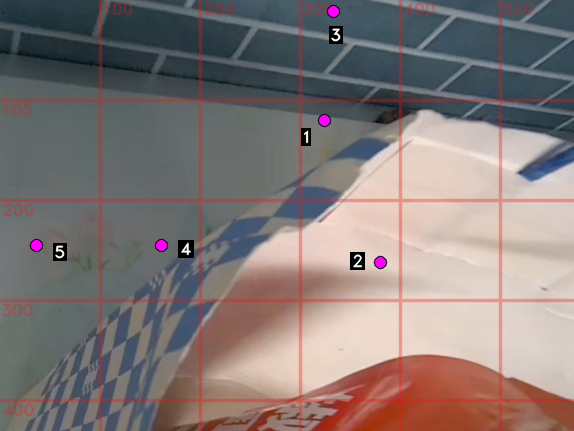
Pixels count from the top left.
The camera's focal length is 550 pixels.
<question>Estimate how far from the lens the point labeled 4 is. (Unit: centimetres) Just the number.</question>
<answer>42.2</answer>
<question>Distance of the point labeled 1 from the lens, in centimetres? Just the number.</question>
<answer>56.9</answer>
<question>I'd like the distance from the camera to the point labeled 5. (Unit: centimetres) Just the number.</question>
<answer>36.5</answer>
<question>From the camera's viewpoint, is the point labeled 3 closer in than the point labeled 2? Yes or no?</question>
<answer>No</answer>
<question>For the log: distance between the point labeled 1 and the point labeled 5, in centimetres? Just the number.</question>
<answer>29.9</answer>
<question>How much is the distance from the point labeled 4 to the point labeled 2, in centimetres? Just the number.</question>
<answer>23.2</answer>
